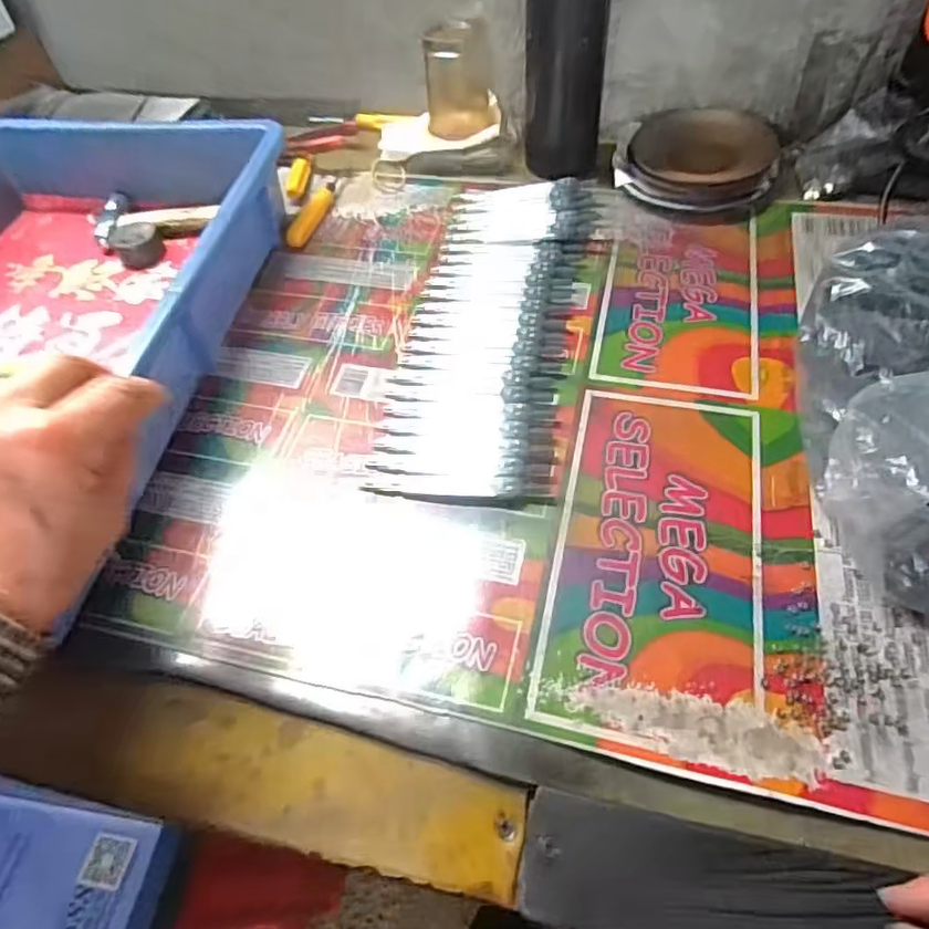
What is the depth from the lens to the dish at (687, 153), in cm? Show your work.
Edge pixels: (612, 159), (780, 159)
True size parallel to the image plane ≈ 14.5 cm
Apparent size = 780 - 612 = 168 px
Focal length ≈ 640 px
Distance from the camera = focal length * true size / apparent size = 640 * 14.5 / 168 = 55.2 cm
